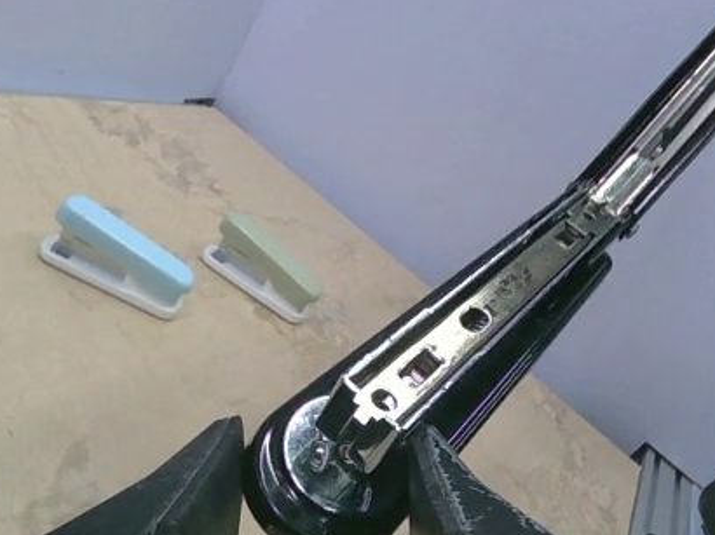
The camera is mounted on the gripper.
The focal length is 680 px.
What distance is pixel [32, 37] from the camera at?
(a) 685 millimeters (b) 483 millimeters
=> (a) 685 millimeters
What distance is pixel [682, 316] from the camera at?
(a) 758 millimeters (b) 1133 millimeters
=> (a) 758 millimeters
What distance is the light blue mini stapler at [115, 257] from the camera at?
(a) 249 millimeters (b) 482 millimeters (c) 934 millimeters (d) 129 millimeters
=> (b) 482 millimeters
What distance is pixel [34, 150] from the camera at?
(a) 1056 millimeters (b) 599 millimeters
=> (b) 599 millimeters
What distance is pixel [483, 351] from the camera at?
(a) 248 millimeters (b) 96 millimeters (c) 155 millimeters
=> (c) 155 millimeters
